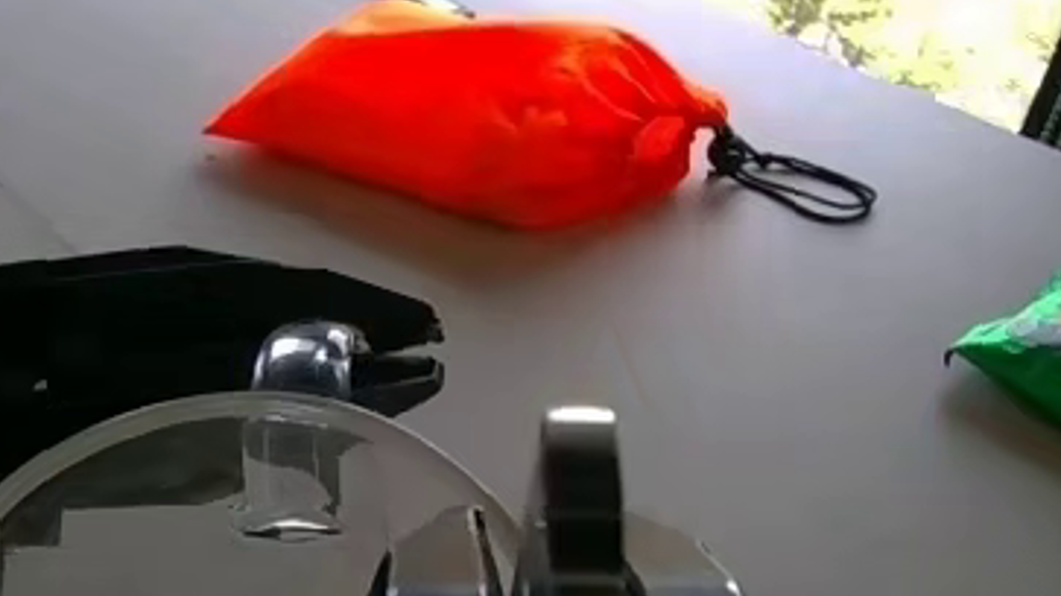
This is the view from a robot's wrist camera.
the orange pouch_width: 3.0 inches
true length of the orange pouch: 6.7 inches
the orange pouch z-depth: 17.5 inches
